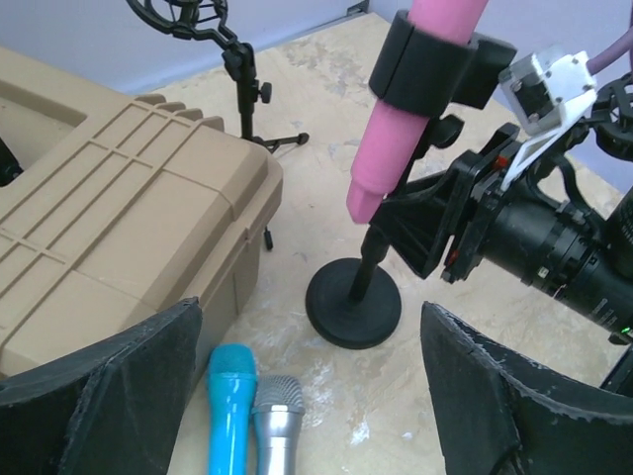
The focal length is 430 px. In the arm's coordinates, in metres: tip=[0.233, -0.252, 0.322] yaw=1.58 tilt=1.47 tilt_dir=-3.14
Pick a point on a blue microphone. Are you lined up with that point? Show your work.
Blue microphone: pixel (232, 368)
Where the gripper would land, going straight down: (287, 452)
Gap right in the image ~ -0.054 m
Gap up in the image ~ 0.067 m
Image right, in the arm's axes = (cos(yaw), sin(yaw)) = (cos(1.58), sin(1.58)) = (-0.009, 1.000)
Image up, in the arm's axes = (-sin(yaw), cos(yaw)) = (-1.000, -0.009)
Move = gap right * image right + gap up * image up = -0.054 * (-0.009, 1.000) + 0.067 * (-1.000, -0.009) = (-0.067, -0.055) m
New position = tip + move = (0.233, -0.252) + (-0.067, -0.055) = (0.166, -0.307) m
Distance to move = sqrt((-0.067)**2 + (-0.055)**2) = 0.087 m
Lined up (within 0.02 m)? 0.087 >= 0.02, so no
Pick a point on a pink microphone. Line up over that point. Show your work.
Pink microphone: pixel (378, 152)
Where the gripper would land, going straight down: (287, 452)
Gap right in the image ~ 0.039 m
Gap up in the image ~ 0.126 m
Image right, in the arm's axes = (cos(yaw), sin(yaw)) = (cos(1.58), sin(1.58)) = (-0.009, 1.000)
Image up, in the arm's axes = (-sin(yaw), cos(yaw)) = (-1.000, -0.009)
Move = gap right * image right + gap up * image up = 0.039 * (-0.009, 1.000) + 0.126 * (-1.000, -0.009) = (-0.126, 0.038) m
New position = tip + move = (0.233, -0.252) + (-0.126, 0.038) = (0.107, -0.214) m
Distance to move = sqrt((-0.126)**2 + 0.038**2) = 0.132 m
Lined up to begin with (within 0.02 m)? 0.132 >= 0.02, so no
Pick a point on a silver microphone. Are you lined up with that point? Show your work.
Silver microphone: pixel (279, 398)
Where the gripper would land, going straight down: (287, 452)
Gap right in the image ~ -0.010 m
Gap up in the image ~ 0.043 m
Image right, in the arm's axes = (cos(yaw), sin(yaw)) = (cos(1.58), sin(1.58)) = (-0.009, 1.000)
Image up, in the arm's axes = (-sin(yaw), cos(yaw)) = (-1.000, -0.009)
Move = gap right * image right + gap up * image up = -0.010 * (-0.009, 1.000) + 0.043 * (-1.000, -0.009) = (-0.043, -0.010) m
New position = tip + move = (0.233, -0.252) + (-0.043, -0.010) = (0.190, -0.262) m
Distance to move = sqrt((-0.043)**2 + (-0.010)**2) = 0.044 m
Lined up (within 0.02 m)? 0.044 >= 0.02, so no
